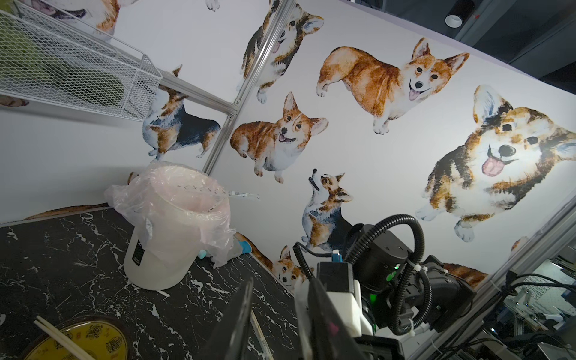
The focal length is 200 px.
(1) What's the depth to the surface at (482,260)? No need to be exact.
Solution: The depth is 58 centimeters.
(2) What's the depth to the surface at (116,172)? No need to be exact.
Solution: The depth is 62 centimeters.
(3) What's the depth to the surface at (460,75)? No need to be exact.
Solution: The depth is 60 centimeters.
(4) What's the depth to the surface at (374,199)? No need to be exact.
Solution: The depth is 70 centimeters.
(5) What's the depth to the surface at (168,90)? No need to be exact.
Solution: The depth is 62 centimeters.
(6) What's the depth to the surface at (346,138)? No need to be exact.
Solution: The depth is 73 centimeters.
